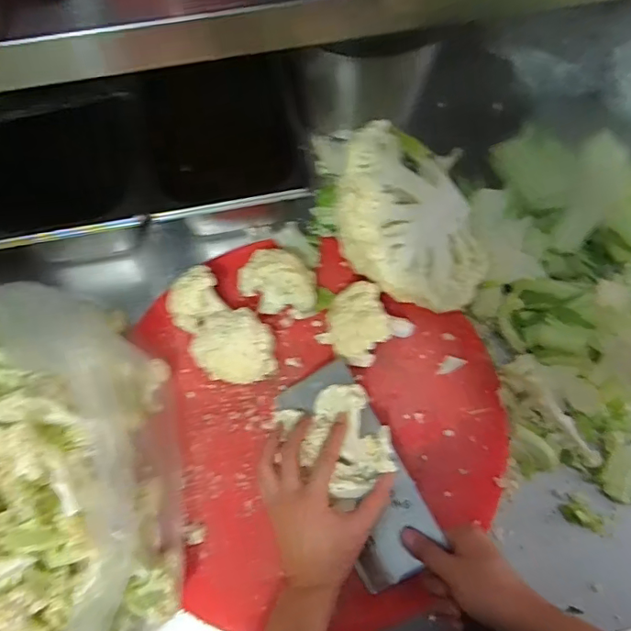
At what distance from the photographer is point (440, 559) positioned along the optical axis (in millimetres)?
451

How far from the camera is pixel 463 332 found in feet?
1.893

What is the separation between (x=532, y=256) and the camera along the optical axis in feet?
1.990

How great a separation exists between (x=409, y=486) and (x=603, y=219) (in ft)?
1.313

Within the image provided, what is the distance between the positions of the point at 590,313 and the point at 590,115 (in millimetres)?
299

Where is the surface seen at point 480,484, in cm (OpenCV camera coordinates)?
(16.4, 16.9, 52.3)

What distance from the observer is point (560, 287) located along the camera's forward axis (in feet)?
1.820

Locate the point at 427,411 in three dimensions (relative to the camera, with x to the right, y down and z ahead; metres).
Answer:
(0.117, 0.100, 0.545)

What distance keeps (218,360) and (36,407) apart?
165mm

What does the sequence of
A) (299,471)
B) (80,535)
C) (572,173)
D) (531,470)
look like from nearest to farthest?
(80,535)
(299,471)
(531,470)
(572,173)

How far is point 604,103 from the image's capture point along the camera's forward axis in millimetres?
649

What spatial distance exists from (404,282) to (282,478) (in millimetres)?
216

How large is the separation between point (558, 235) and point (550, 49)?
0.252 meters

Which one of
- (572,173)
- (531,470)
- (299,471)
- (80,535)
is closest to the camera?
(80,535)

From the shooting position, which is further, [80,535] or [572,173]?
[572,173]

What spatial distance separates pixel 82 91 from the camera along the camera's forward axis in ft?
1.898

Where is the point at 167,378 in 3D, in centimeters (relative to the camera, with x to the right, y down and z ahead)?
(-15.0, 6.3, 52.8)

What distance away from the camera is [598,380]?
0.541 metres

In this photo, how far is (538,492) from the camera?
0.536 meters

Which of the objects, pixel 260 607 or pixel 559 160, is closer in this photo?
pixel 260 607

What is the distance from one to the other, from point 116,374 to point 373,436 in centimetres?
24.2

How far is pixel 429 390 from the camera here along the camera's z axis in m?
0.553

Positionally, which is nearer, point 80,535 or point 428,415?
point 80,535
